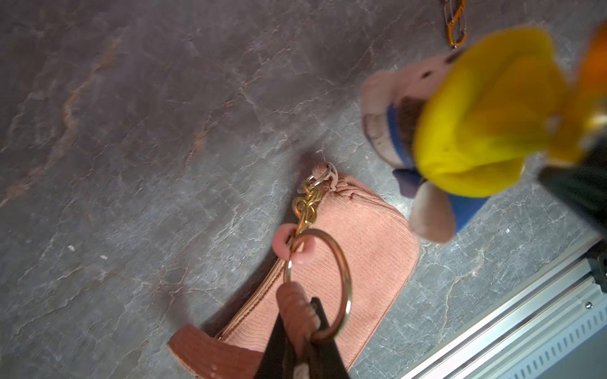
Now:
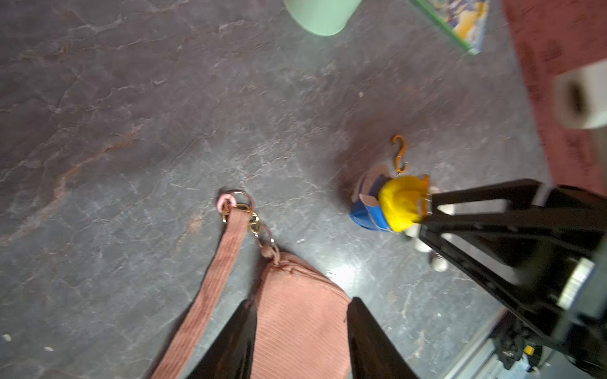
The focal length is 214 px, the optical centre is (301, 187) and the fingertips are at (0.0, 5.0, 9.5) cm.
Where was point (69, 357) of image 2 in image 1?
[121, 264]
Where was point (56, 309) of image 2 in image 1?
[99, 226]
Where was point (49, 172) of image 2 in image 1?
[54, 102]
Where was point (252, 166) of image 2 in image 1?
[249, 67]
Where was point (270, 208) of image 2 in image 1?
[278, 116]
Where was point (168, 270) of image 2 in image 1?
[183, 189]
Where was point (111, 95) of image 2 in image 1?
[82, 6]
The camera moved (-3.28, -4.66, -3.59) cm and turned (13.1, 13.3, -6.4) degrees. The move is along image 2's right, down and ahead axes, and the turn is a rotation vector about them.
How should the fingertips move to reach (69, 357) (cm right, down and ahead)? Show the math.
In image 1: (121, 264)
Lens distortion: small
Without the rotation = (121, 264) rotated by (-13.1, -13.3, 6.4) degrees = (-39, 327)
Parallax in x = -39 - 69 = -108 px
Pixels from centre = -39 - 301 = -340 px
Depth = (focal length * move right - pixels from centre * move ahead) / parallax = (214 * (-3.28) - (-340) * (-3.59)) / (-108) = (-701.92 - 1220.6) / (-108) = -1922.52 / (-108) = 17.8 cm
Right of the camera: about -19.4 cm
Down from the camera: about 13.3 cm
From the fingertips = (right, down, depth) - fingertips = (-19.4, 13.3, 17.8) - (0.0, 5.0, 9.5) = (-19.4, 8.3, 8.3) cm
Between the fingers? no
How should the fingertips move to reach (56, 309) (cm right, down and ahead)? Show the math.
In image 1: (99, 226)
Lens distortion: small
Without the rotation = (99, 226) rotated by (-13.1, -13.3, 6.4) degrees = (-55, 266)
Parallax in x = -55 - 56 = -111 px
Pixels from centre = -55 - 301 = -356 px
Depth = (focal length * move right - pixels from centre * move ahead) / parallax = (214 * (-3.28) - (-356) * (-3.59)) / (-111) = (-701.92 - 1278.04) / (-111) = -1979.96 / (-111) = 17.8 cm
Right of the camera: about -20.5 cm
Down from the camera: about 9.5 cm
From the fingertips = (right, down, depth) - fingertips = (-20.5, 9.5, 17.8) - (0.0, 5.0, 9.5) = (-20.5, 4.5, 8.3) cm
Between the fingers? no
